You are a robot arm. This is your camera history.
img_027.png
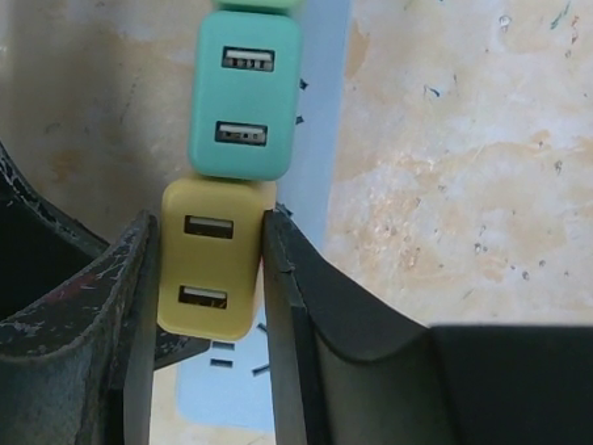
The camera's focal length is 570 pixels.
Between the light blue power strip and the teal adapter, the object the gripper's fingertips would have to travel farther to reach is the light blue power strip.
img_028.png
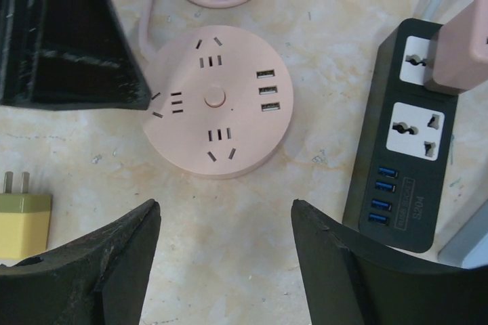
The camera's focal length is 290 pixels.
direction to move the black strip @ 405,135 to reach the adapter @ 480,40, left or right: right
